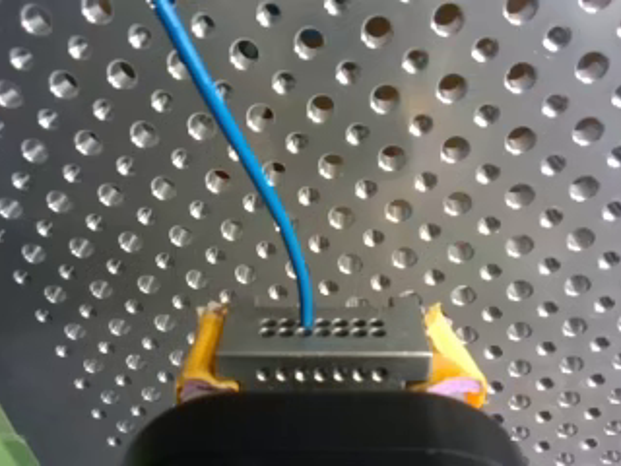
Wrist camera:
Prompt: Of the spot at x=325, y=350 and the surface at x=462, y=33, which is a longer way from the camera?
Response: The surface at x=462, y=33.

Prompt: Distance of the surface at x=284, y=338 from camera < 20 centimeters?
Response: Yep.

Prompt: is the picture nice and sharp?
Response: not really, it's a bit soft and low-res.

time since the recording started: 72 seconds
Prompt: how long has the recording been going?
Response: 72 seconds

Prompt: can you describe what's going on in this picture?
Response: a shiny metal surface full of round holes fills most of the view. at the bottom there's a grey metal piece with small holes, with yellow-orange bits on either side and a dark rounded shape in front of it. a thin blue cable or tube runs from the top edge down to the metal piece.

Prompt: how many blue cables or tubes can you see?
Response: just one

